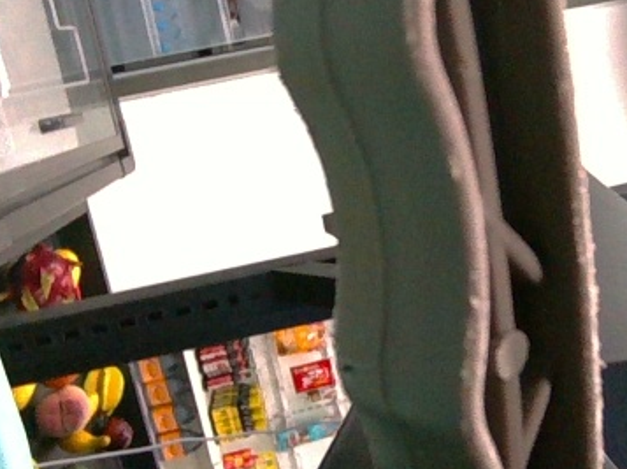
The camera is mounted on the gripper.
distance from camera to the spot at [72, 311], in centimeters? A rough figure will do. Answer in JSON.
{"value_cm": 64}
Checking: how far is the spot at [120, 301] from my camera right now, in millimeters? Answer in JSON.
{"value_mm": 641}
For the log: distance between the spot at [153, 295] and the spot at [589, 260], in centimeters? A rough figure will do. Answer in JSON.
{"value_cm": 60}
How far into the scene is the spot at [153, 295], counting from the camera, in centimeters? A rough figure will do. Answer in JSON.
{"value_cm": 64}
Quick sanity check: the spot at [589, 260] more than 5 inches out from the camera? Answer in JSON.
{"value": false}
